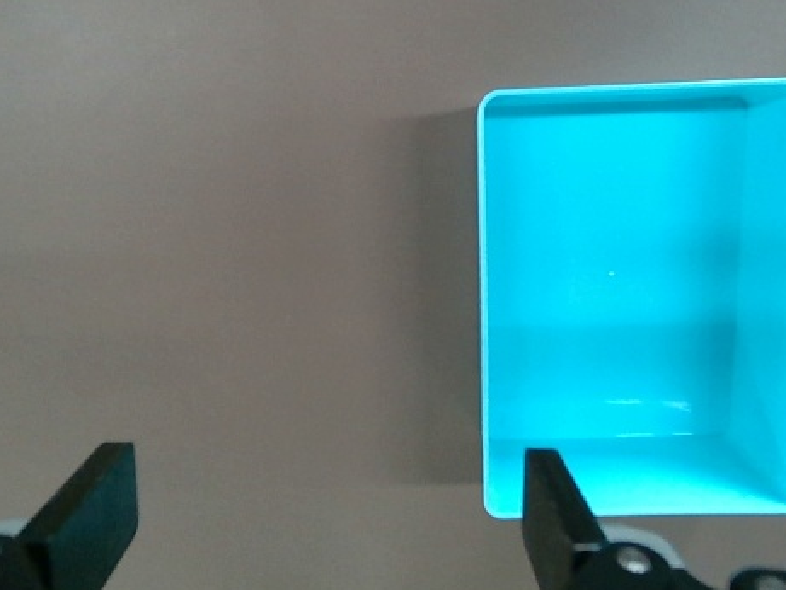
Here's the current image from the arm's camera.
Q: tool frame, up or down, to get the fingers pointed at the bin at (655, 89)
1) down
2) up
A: 2
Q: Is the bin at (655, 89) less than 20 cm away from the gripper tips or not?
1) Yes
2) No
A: 2
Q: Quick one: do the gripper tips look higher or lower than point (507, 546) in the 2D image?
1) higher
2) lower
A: 1
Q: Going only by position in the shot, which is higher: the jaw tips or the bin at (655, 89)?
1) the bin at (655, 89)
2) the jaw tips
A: 1
